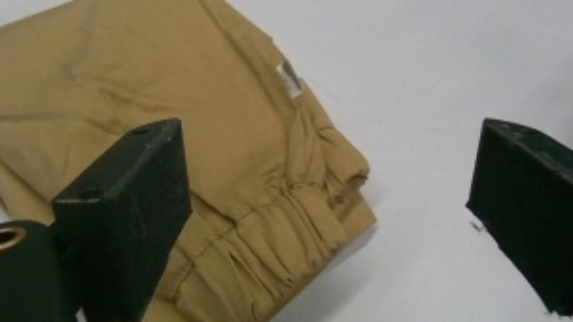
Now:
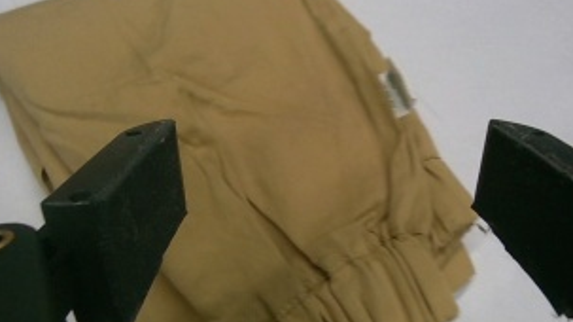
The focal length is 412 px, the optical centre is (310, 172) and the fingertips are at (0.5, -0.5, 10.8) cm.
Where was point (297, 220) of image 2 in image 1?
[209, 184]
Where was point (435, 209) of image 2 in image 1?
[328, 164]
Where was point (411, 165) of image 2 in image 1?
[305, 133]
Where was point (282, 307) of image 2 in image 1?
[196, 250]
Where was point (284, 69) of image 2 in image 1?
[197, 72]
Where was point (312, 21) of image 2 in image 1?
[220, 32]
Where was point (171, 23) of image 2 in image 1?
[92, 41]
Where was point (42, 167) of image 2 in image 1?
out of view
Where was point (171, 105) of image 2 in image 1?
[93, 102]
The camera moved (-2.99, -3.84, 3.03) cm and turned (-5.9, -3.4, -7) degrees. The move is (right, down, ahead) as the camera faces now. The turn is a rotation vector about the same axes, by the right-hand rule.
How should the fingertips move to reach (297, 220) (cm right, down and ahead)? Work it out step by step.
Same point in image 1: (209, 184)
Lens distortion: small
Without the rotation = (209, 184) rotated by (5.9, 3.4, 7) degrees = (236, 131)
Shift in y = 131 - 220 = -89 px
Pixels from centre = 131 - 172 = -41 px
Depth = (focal length · move down - pixels from centre · move ahead) / shift = (412 · (-3.84) - (-41) · 3.03) / (-89) = (-1582.08 - (-124.23)) / (-89) = -1457.85 / (-89) = 16.4 cm
Right of the camera = (x - centre x) · depth / focal length = (297 - 310) · 16.4 / 412 = -0.5 cm
Down from the camera = (y - centre y) · depth / focal length = (220 - 172) · 16.4 / 412 = 1.9 cm
Offset = (right, down, depth) - fingertips = (-0.5, 1.9, 16.4) - (0.5, -0.5, 10.8) = (-1.0, 2.4, 5.6) cm
If I closed now, would that point be between the fingertips? no
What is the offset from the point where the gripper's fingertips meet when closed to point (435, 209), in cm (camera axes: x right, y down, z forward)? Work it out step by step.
Same point in image 1: (328, 164)
Lens distortion: small
Without the rotation = (328, 164) rotated by (5.9, 3.4, 7) degrees = (356, 125)
Shift in y = 125 - 209 = -84 px
Pixels from centre = 125 - 172 = -47 px
Depth = (focal length · move down - pixels from centre · move ahead) / shift = (412 · (-3.84) - (-47) · 3.03) / (-84) = (-1582.08 - (-142.41)) / (-84) = -1439.67 / (-84) = 17.1 cm
Right of the camera = (x - centre x) · depth / focal length = (435 - 310) · 17.1 / 412 = 5.2 cm
Down from the camera = (y - centre y) · depth / focal length = (209 - 172) · 17.1 / 412 = 1.5 cm
Offset = (right, down, depth) - fingertips = (5.2, 1.5, 17.1) - (0.5, -0.5, 10.8) = (4.7, 2.0, 6.3) cm
If I closed now, would that point be between the fingertips? no
